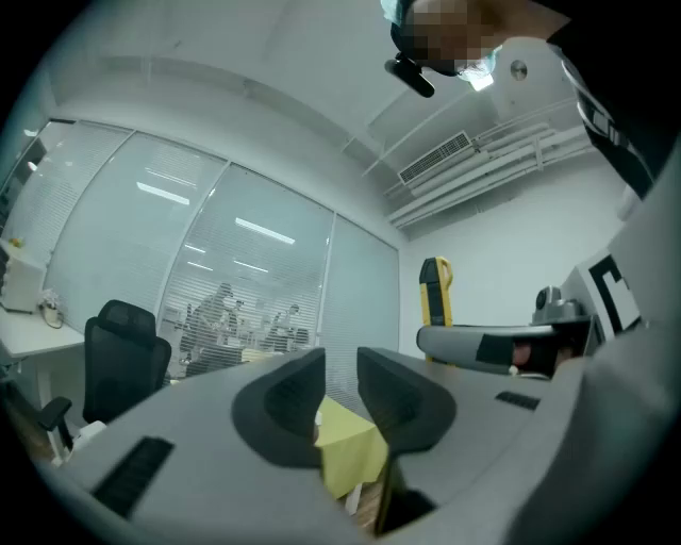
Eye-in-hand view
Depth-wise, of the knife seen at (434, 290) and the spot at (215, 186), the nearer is the knife seen at (434, 290).
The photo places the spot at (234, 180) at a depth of 104 centimetres.
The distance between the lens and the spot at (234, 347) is 84 centimetres.
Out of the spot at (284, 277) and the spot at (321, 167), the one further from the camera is the spot at (321, 167).
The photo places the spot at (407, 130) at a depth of 157 centimetres.
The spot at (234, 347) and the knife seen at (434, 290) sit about 112 centimetres from each other.
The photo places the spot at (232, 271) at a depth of 93 centimetres.
